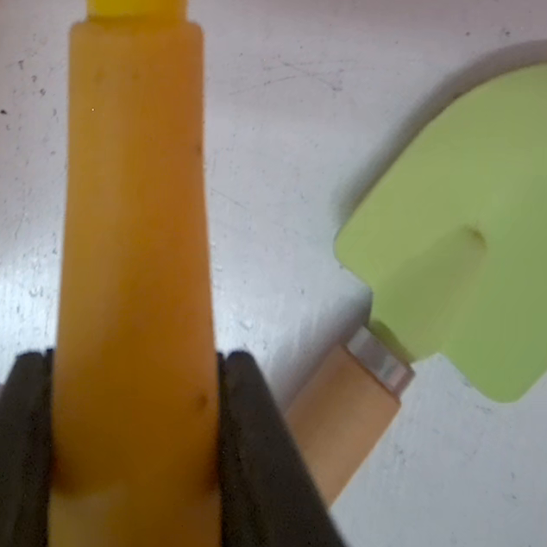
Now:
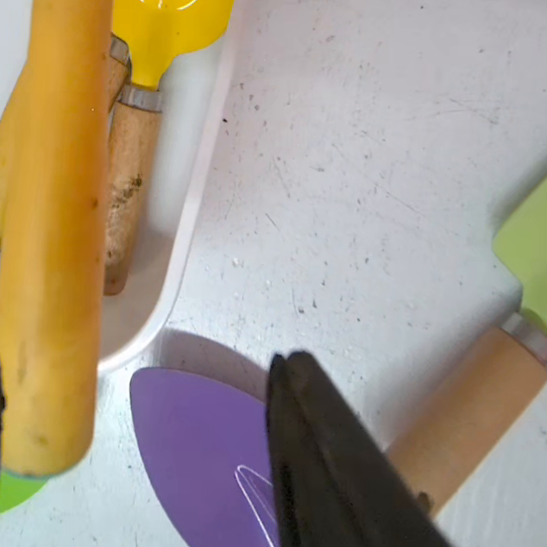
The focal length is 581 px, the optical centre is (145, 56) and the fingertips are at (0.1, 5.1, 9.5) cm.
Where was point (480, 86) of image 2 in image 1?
[319, 43]
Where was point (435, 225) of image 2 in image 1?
[270, 224]
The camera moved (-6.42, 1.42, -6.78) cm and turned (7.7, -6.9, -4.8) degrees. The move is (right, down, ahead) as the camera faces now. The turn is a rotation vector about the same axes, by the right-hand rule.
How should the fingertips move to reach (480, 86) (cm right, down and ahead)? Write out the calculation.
In image 1: (319, 43)
Lens distortion: small
Corrected for the turn = (319, 43) rotated by (-7.7, 6.9, 4.8) degrees = (397, 141)
Disparity in x = 397 - 480 = -83 px
Pixels from centre = 397 - 145 = 252 px
Depth = (focal length * move right - pixels from centre * move ahead) / disparity = (581 * (-6.42) - 252 * (-6.78)) / (-83) = (-3730.02 - (-1708.56)) / (-83) = -2021.46 / (-83) = 24.4 cm
Right of the camera = (x - centre x) * depth / focal length = (480 - 145) * 24.4 / 581 = 14.1 cm
Down from the camera = (y - centre y) * depth / focal length = (86 - 56) * 24.4 / 581 = 1.3 cm
Offset = (right, down, depth) - fingertips = (14.1, 1.3, 24.4) - (0.1, 5.1, 9.5) = (14.0, -3.8, 14.9) cm
Is that point where the fingertips would close? no
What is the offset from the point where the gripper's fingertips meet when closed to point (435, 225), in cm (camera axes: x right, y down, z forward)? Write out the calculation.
In image 1: (270, 224)
Lens distortion: small
Corrected for the turn = (270, 224) rotated by (-7.7, 6.9, 4.8) degrees = (335, 334)
Disparity in y = 334 - 225 = 109 px
Pixels from centre = 334 - 56 = 278 px
Depth = (focal length * move down - pixels from centre * move ahead) / disparity = (581 * 1.42 - 278 * (-6.78)) / 109 = (825.02 - (-1884.84)) / 109 = 2709.86 / 109 = 24.9 cm
Right of the camera ≈ 12.4 cm
Down from the camera ≈ 6.7 cm
Offset = (right, down, depth) - fingertips = (12.4, 6.7, 24.9) - (0.1, 5.1, 9.5) = (12.3, 1.6, 15.4) cm
Is that point where the fingertips would close? no
